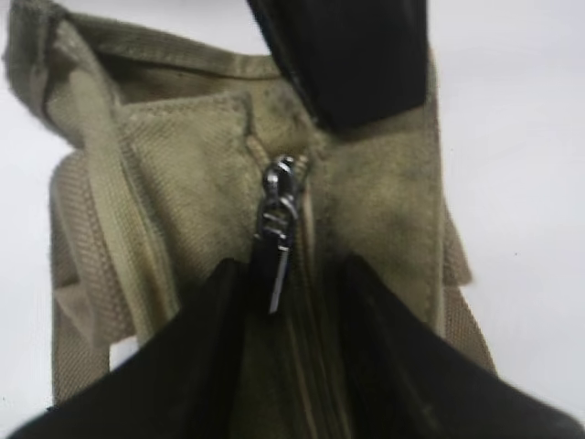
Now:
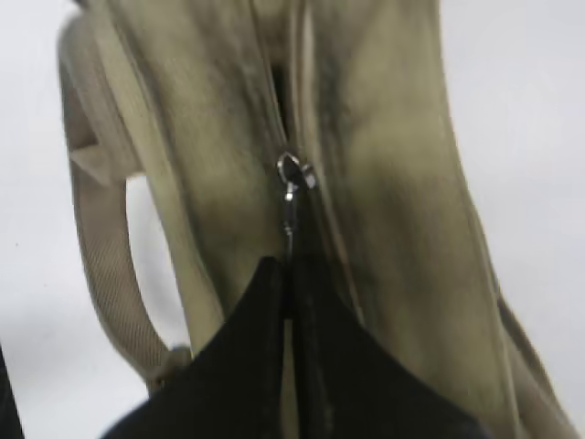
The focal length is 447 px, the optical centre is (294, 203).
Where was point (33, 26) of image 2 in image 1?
[23, 148]
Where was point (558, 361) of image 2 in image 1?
out of view
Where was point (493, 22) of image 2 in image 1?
[493, 147]
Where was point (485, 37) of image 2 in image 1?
[487, 162]
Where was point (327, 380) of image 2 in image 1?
on the gripper
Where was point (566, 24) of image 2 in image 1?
[568, 149]
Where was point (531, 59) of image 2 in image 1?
[535, 185]
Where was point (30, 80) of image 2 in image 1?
[13, 204]
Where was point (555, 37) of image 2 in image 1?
[558, 162]
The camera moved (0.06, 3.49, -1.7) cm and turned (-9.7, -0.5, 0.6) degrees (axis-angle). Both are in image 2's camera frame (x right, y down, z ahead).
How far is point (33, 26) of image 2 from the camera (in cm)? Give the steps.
In image 1: (23, 148)
Lens distortion: small
Corrected for the turn = (23, 148) rotated by (9.7, 0.5, -0.6) degrees = (18, 72)
Shift in y = 72 - 26 = 46 px
Pixels from centre = 72 - 203 = -131 px
Depth = (focal length * move down - pixels from centre * move ahead) / shift = (447 * 3.49 - (-131) * (-1.7)) / 46 = (1560.03 - 222.7) / 46 = 1337.33 / 46 = 29.1 cm
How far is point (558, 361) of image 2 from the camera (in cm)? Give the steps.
In image 1: out of view, so can't triangulate
Depth: about 31.4 cm
